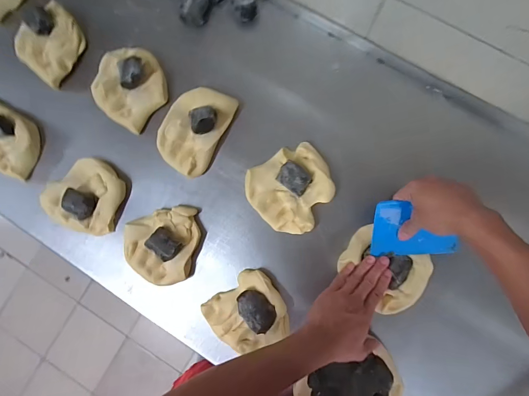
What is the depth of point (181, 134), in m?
0.501
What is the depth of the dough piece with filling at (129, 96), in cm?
54.6
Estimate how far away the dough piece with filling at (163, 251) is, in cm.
52.4
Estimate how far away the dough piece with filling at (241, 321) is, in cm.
50.4
